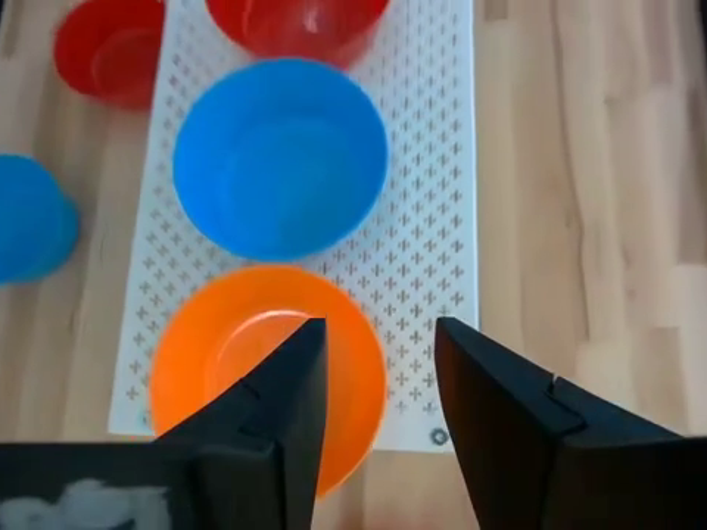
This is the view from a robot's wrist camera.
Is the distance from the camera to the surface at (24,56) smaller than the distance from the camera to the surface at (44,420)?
No
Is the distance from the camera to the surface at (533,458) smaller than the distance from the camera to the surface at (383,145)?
Yes
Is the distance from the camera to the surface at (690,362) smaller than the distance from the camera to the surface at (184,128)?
No
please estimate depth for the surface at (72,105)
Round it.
48 cm
